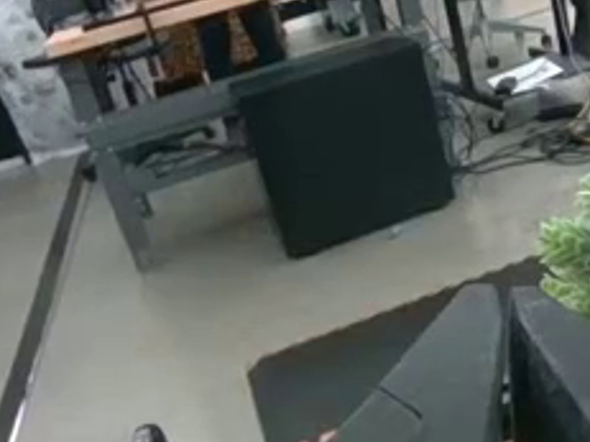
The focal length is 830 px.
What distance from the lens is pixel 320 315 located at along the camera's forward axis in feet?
7.763

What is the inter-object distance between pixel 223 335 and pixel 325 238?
20.91 inches

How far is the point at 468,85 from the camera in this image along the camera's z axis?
10.923 ft

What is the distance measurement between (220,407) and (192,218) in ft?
4.631

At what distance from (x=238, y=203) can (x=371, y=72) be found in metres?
1.008

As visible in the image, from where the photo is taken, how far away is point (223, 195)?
358.3 centimetres

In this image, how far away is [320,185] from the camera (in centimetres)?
272.2

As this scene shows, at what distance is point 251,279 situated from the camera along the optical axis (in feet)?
8.957

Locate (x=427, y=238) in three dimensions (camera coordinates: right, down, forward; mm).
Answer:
(419, 55, 2570)

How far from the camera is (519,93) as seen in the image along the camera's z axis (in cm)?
323.8

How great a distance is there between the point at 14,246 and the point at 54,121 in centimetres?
108.9

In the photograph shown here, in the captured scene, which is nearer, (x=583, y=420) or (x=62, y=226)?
(x=583, y=420)

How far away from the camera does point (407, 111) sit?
266.6cm

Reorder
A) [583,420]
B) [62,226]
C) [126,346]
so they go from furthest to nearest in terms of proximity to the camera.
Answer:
[62,226] → [126,346] → [583,420]

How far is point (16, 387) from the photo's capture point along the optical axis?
2568 mm

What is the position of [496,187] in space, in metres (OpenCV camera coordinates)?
(0.690, -0.113, 2.762)

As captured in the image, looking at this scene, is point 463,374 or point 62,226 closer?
point 463,374

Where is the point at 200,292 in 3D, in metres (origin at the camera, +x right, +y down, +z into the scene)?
(-0.291, 0.226, 2.757)

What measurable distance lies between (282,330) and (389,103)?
0.817m

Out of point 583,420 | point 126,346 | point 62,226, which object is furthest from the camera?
point 62,226

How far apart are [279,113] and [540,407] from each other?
2560mm

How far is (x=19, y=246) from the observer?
383.5 centimetres
